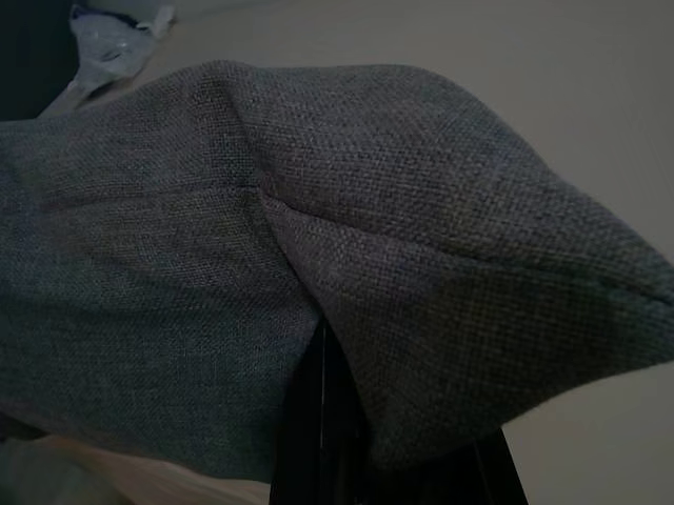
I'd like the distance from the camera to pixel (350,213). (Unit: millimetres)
68 mm
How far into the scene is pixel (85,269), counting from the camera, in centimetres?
10.4 cm
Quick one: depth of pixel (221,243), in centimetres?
9.4 cm
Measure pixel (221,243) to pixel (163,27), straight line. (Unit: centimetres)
103.7 cm
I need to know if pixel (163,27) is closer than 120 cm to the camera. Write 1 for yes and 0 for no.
1
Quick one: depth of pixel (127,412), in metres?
0.106 m
